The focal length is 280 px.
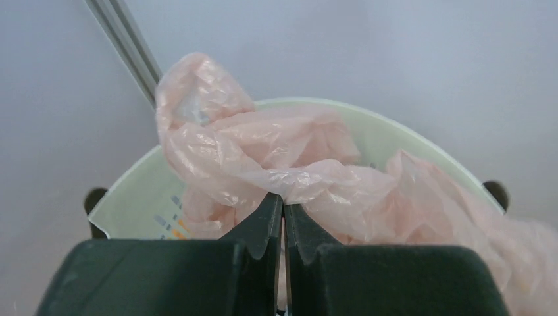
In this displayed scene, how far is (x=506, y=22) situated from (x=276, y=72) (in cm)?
24.1

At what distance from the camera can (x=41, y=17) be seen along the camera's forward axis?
307 mm

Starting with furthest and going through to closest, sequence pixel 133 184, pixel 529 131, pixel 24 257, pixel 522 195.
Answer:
pixel 522 195 → pixel 24 257 → pixel 529 131 → pixel 133 184

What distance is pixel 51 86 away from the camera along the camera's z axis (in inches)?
13.10

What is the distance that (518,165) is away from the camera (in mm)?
360

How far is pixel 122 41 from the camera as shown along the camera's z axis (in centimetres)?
39.3

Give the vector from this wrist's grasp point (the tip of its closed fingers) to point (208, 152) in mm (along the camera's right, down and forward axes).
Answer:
(-38, -23, -4)

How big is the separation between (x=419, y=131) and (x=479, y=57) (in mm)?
117

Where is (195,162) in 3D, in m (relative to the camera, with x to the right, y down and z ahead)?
(-0.046, 0.001, 0.147)

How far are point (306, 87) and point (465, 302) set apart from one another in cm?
36.2

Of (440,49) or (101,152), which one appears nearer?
(440,49)

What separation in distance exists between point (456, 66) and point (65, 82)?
0.450 m

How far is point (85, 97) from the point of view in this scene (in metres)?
0.376

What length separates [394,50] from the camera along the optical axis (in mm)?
298

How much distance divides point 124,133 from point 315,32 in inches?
13.17

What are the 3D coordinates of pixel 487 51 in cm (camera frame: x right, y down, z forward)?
(19.4, -10.4, 26.8)

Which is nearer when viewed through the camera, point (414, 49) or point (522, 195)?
point (414, 49)

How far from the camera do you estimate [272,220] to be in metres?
0.099

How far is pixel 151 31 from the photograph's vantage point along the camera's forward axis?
397 millimetres

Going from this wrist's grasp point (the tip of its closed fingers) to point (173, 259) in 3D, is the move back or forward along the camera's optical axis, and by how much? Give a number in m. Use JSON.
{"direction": "back", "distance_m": 0.116}

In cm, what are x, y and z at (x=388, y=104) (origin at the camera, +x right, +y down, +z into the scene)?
(13.1, -7.1, 35.5)

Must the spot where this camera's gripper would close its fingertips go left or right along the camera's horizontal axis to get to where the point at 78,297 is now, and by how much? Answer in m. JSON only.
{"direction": "left", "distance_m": 0.021}

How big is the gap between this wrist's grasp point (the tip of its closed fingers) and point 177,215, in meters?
0.230

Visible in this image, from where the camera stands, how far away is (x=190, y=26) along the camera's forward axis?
1.195 ft

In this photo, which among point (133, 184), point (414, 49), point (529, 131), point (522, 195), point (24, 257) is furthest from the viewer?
point (522, 195)

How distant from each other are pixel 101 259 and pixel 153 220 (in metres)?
0.303

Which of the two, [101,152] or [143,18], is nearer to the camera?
[143,18]
